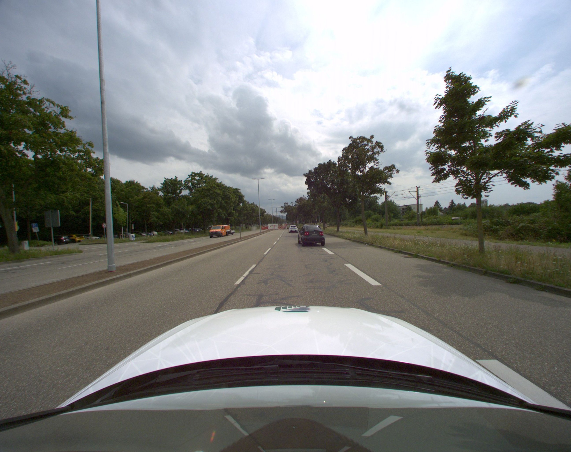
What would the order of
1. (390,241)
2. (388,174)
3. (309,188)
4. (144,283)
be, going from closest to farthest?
(144,283)
(390,241)
(388,174)
(309,188)

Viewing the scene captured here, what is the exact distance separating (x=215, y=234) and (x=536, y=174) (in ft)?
111

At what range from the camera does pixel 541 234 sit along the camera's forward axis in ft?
54.1

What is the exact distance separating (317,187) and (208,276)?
26400 millimetres

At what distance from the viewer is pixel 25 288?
5.07 metres

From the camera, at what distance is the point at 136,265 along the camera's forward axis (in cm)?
766

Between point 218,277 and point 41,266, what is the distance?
10538 mm

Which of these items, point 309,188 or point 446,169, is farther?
point 309,188

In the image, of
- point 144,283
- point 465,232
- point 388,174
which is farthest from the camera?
point 465,232

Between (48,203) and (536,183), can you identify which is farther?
(48,203)

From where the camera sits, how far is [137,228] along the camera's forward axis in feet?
208

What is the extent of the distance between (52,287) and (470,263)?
38.6 ft

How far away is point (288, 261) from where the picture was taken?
898 centimetres

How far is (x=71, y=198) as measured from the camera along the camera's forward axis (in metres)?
36.4

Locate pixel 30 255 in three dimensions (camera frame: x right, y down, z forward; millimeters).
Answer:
(-17158, 1980, 14138)

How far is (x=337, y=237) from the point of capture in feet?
85.5

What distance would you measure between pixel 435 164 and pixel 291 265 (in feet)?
24.7

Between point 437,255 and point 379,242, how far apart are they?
616cm

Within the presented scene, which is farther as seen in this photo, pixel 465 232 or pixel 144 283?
pixel 465 232

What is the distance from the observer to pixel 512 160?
6624 millimetres

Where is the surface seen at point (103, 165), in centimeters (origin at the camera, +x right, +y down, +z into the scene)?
(-588, -186, 676)

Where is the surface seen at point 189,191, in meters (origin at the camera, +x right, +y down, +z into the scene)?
(-23.70, -7.80, 50.79)

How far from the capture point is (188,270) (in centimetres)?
746
